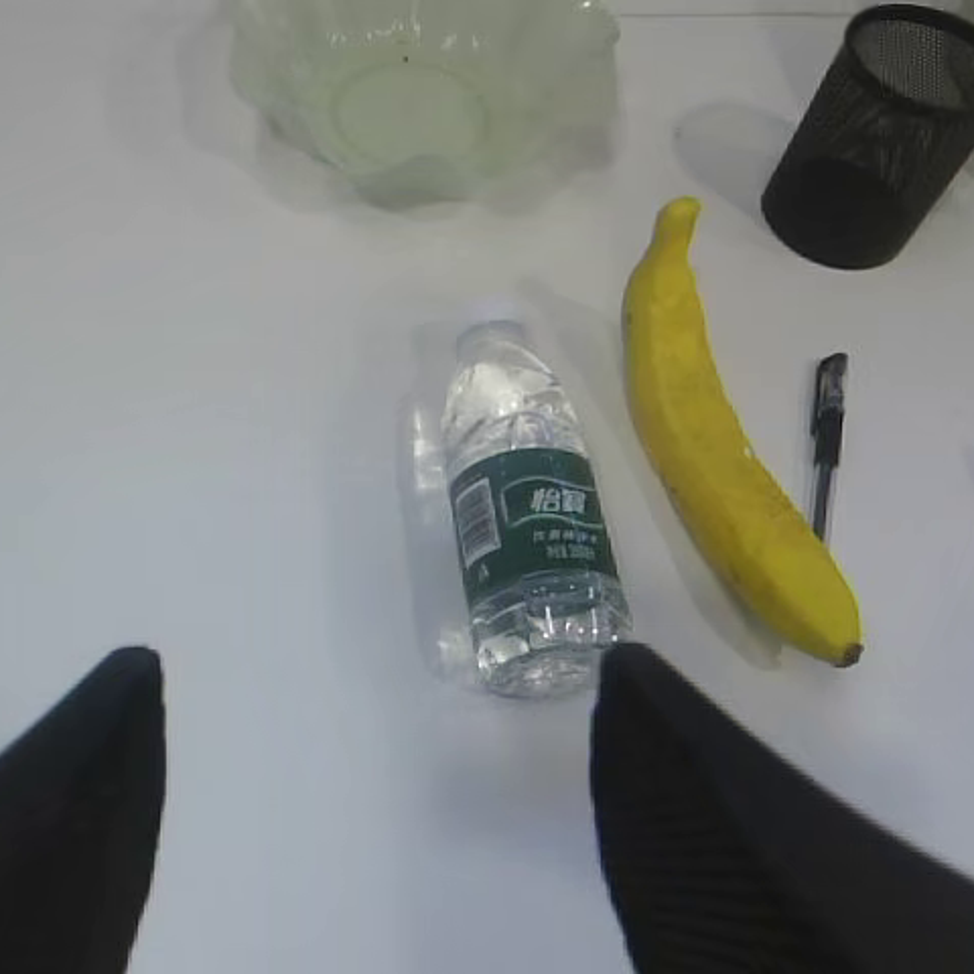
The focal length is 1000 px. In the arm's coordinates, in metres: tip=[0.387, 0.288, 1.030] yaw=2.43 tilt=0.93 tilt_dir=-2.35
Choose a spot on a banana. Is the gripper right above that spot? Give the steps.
Banana: at (757, 542)
Spot straight below the gripper: (292, 952)
Offset right in the picture: about 0.177 m
Offset up in the picture: about 0.146 m
Picture right, in the arm's axes = (cos(yaw), sin(yaw)) = (cos(2.43), sin(2.43)) = (-0.757, 0.653)
Picture up, in the arm's axes = (-sin(yaw), cos(yaw)) = (-0.653, -0.757)
Move = offset right * picture right + offset up * picture up = 0.177 * (-0.757, 0.653) + 0.146 * (-0.653, -0.757) = (-0.229, 0.005) m
Goal = tip + move = (0.387, 0.288) + (-0.229, 0.005) = (0.158, 0.293) m
Length of the move = sqrt((-0.229)^2 + 0.005^2) = 0.229 m
Lined up (within 0.02 m)? 0.229 >= 0.02, so no
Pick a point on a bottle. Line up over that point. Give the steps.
Bottle: at (546, 599)
Spot straight below the gripper: (292, 952)
Offset right in the picture: about 0.084 m
Offset up in the picture: about 0.108 m
Picture right, in the arm's axes = (cos(yaw), sin(yaw)) = (cos(2.43), sin(2.43)) = (-0.757, 0.653)
Picture up, in the arm's axes = (-sin(yaw), cos(yaw)) = (-0.653, -0.757)
Move = offset right * picture right + offset up * picture up = 0.084 * (-0.757, 0.653) + 0.108 * (-0.653, -0.757) = (-0.134, -0.027) m
Goal = tip + move = (0.387, 0.288) + (-0.134, -0.027) = (0.253, 0.261) m
Length of the move = sqrt((-0.134)^2 + (-0.027)^2) = 0.137 m
Lined up before moving (within 0.02 m)? 0.137 >= 0.02, so no
